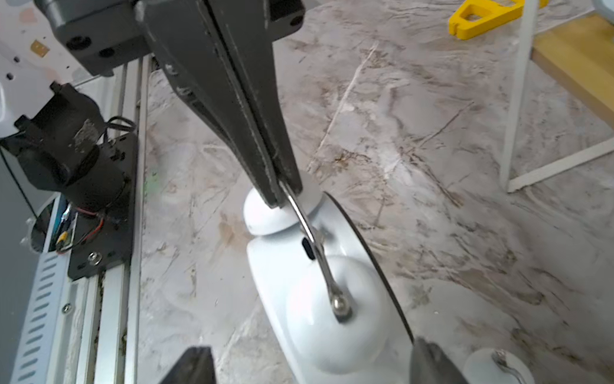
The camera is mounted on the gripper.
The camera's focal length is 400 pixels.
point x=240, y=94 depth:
14.0 centimeters
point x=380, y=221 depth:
40.3 centimeters
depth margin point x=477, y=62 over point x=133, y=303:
6.7 centimeters
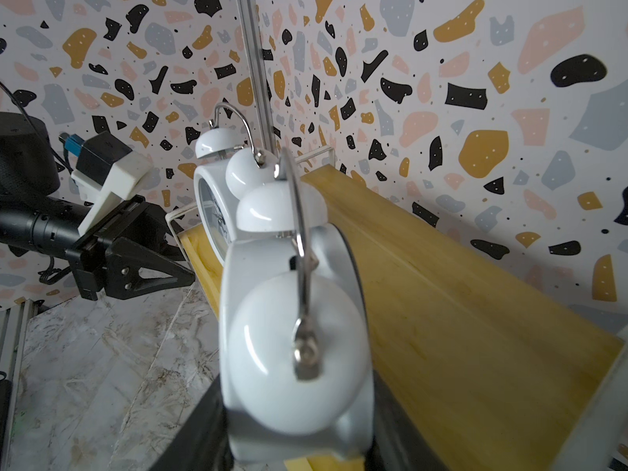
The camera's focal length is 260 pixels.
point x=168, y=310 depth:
59.4 centimeters
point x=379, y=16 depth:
39.0 centimeters
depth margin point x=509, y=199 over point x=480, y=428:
21.7 centimeters
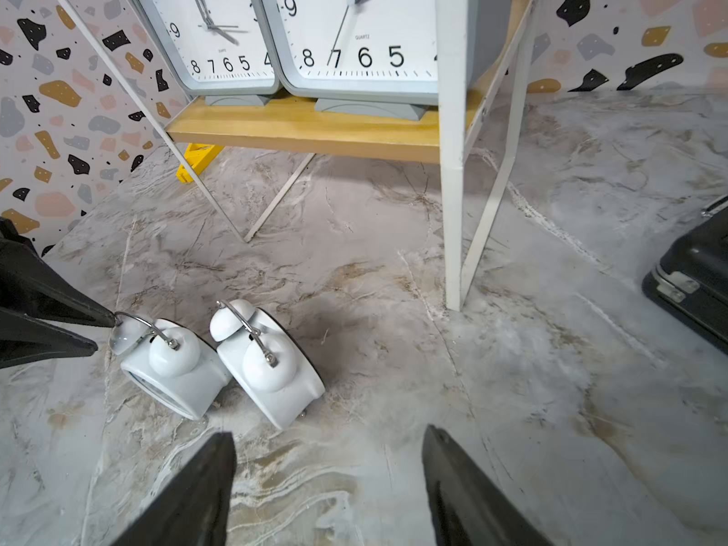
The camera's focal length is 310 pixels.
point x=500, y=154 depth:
39.1 centimeters
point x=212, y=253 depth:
41.2 centimeters
